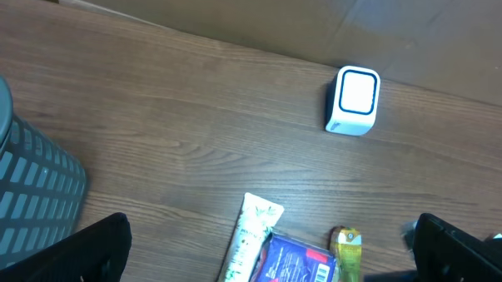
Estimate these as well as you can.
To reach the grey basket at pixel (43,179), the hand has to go left.
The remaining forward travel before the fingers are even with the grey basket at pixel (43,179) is 0.20m.
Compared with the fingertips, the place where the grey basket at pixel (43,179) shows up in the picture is higher.
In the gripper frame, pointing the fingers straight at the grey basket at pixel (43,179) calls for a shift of 0.28m to the left and 0.13m down.
